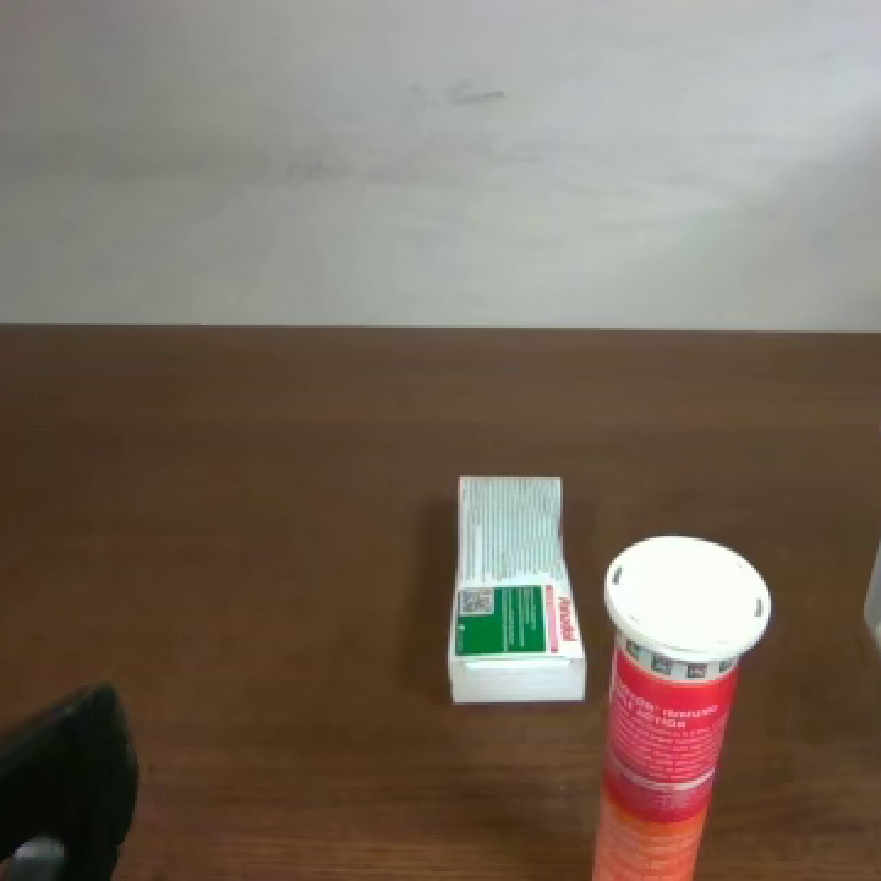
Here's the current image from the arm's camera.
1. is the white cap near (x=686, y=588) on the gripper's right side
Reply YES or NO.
YES
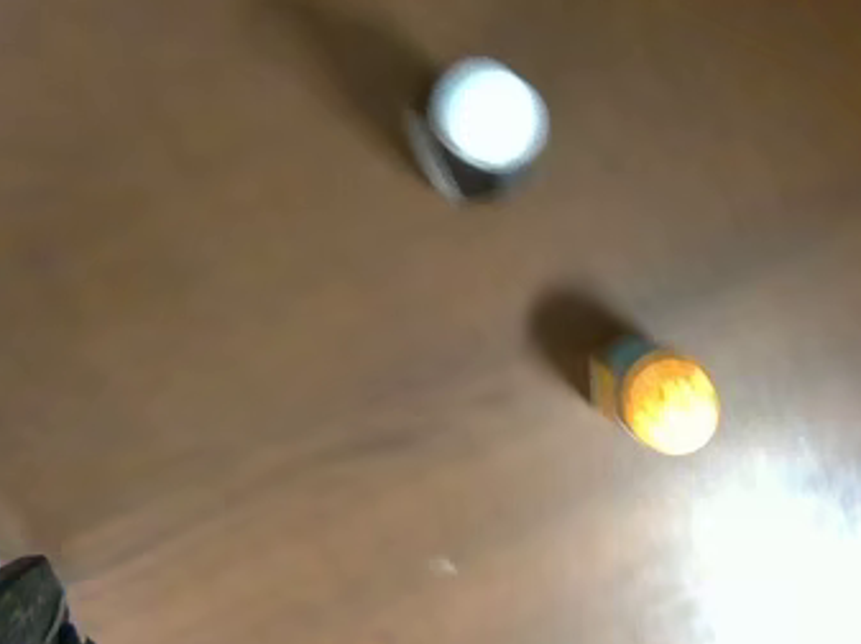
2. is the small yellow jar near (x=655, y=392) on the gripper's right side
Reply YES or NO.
YES
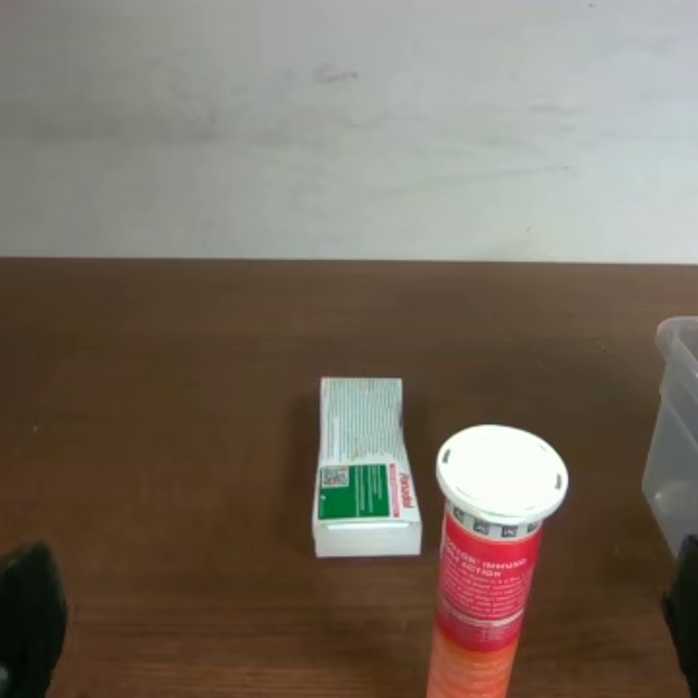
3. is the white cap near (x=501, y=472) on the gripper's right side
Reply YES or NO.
YES
